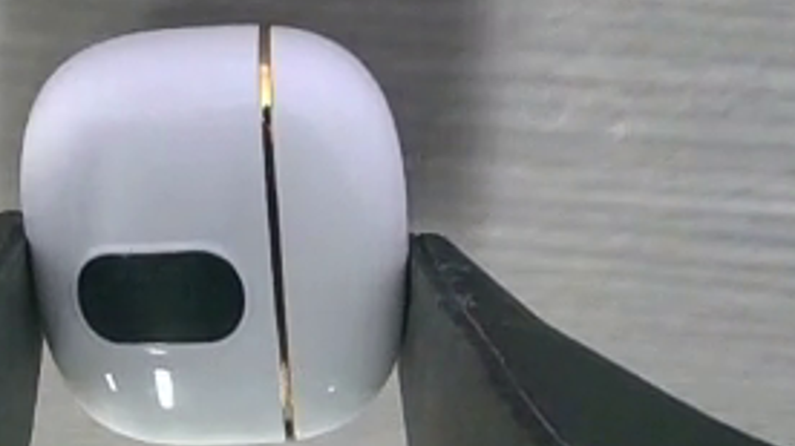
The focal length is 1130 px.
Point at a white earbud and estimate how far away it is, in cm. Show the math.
Location: (214, 194)
Edges: (202, 30), (230, 444)
Size in the image = √((230 − 202)² + (444 − 30)²) = 415 px
Physical size ≈ 4.9 cm
Distance = focal length × physical size ÷ size in the image = 1130 × 4.9 ÷ 415 = 13.3 cm
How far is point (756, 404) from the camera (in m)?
0.168
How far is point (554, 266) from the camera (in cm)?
16.1
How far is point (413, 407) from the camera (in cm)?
12.5
